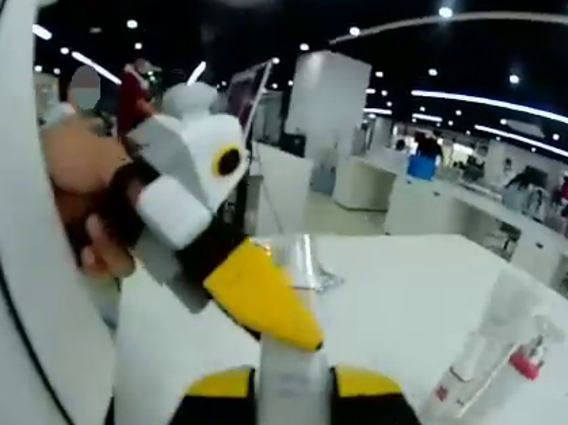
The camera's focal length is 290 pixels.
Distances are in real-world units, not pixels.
[INFO] pixel 517,144 to pixel 351,50 straight line: 13.0 ft
[INFO] pixel 351,50 depth value: 14.7 ft
[INFO] camera-to-pixel 355,303 distance: 1.5 ft
[INFO] pixel 504,88 z-depth: 11.2 ft
[INFO] which nearer pixel 374,348 or pixel 450,226: Pixel 374,348
[INFO] pixel 442,23 camera range: 8.3 ft
[INFO] camera depth of pixel 517,144: 14.6 ft
